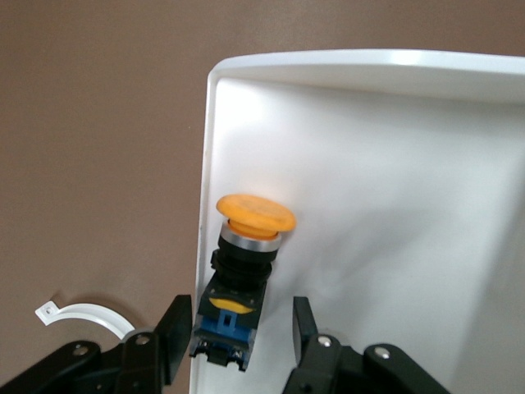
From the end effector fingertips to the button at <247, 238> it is 5 cm.
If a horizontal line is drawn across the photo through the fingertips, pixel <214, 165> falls above it.
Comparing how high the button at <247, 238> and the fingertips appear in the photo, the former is higher.
